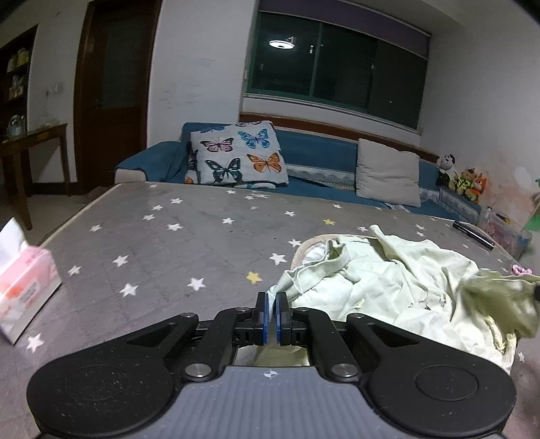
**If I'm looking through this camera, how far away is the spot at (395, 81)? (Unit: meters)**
About 2.23 meters

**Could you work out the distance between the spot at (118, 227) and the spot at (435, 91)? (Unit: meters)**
About 3.11 meters

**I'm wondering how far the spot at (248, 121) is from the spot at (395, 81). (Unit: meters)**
About 1.83 meters

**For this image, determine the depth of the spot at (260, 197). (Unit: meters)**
About 0.58 meters

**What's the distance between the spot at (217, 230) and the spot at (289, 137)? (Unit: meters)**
About 1.55 meters

